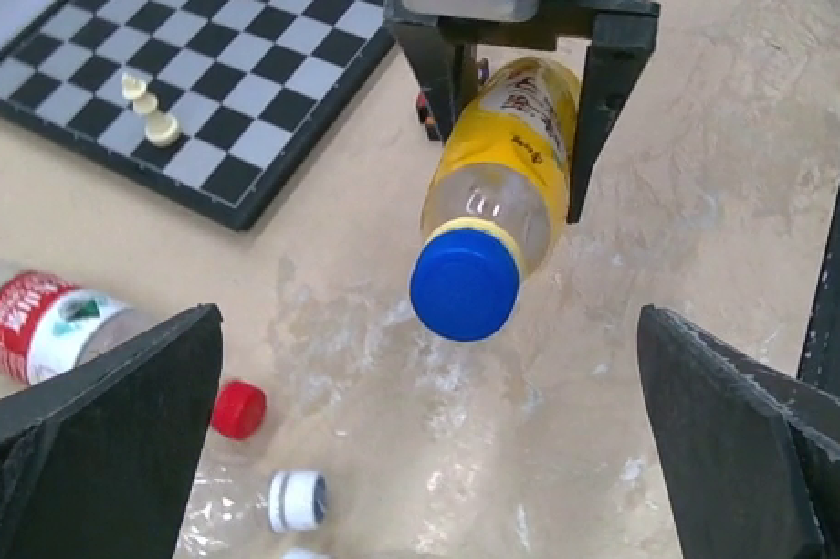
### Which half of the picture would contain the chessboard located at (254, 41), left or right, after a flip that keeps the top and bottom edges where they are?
right

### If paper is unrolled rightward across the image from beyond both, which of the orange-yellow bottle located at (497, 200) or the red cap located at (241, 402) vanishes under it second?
the orange-yellow bottle

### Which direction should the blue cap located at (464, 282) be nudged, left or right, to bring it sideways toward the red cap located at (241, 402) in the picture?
left

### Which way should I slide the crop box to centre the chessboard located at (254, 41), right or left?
left

